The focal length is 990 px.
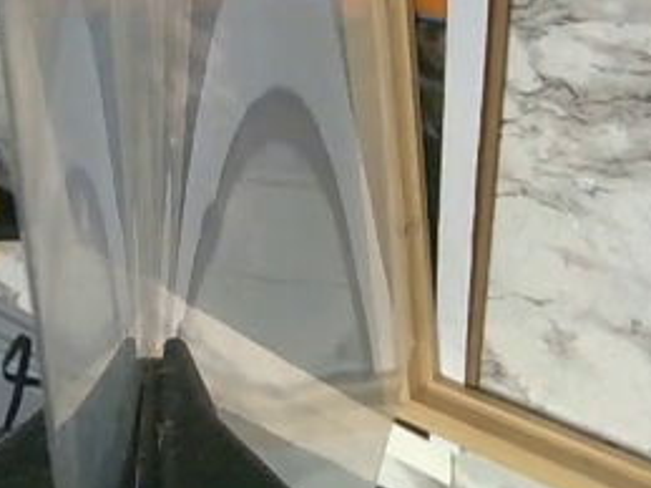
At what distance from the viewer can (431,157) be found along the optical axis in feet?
1.304

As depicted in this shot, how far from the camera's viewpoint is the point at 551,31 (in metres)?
0.337

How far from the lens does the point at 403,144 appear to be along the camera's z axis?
39.5 centimetres

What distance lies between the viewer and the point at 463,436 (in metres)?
0.456

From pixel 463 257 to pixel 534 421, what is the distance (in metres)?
0.081

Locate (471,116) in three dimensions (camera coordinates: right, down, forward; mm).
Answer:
(53, -47, 374)

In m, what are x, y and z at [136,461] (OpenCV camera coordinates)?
(-0.019, 0.022, 0.098)

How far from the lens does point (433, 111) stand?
38.5cm

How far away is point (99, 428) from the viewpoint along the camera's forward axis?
3.83 inches

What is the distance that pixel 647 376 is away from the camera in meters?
0.389

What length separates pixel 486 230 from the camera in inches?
15.81

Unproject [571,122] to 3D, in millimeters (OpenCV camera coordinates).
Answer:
(83, -42, 351)

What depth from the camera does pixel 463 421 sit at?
0.454m

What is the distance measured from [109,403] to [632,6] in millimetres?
257

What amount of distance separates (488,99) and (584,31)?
4.6cm
